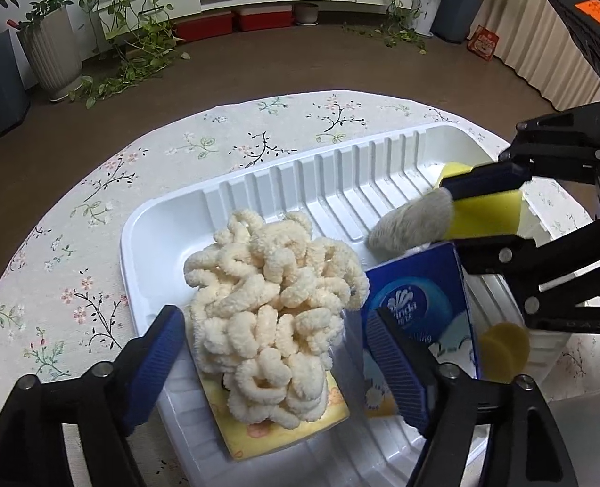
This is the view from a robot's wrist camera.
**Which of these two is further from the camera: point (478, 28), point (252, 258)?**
point (478, 28)

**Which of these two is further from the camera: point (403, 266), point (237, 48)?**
point (237, 48)

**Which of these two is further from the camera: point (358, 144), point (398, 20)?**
point (398, 20)

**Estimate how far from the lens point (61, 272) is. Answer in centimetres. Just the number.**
14.6

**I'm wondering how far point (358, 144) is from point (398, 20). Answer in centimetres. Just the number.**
228.3

